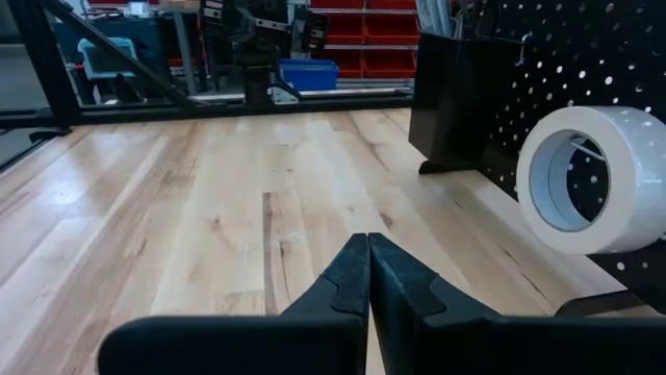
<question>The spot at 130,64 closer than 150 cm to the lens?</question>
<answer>Yes</answer>
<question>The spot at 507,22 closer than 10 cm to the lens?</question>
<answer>No</answer>
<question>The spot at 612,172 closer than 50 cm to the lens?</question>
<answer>Yes</answer>
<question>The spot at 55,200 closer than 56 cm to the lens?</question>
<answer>Yes</answer>
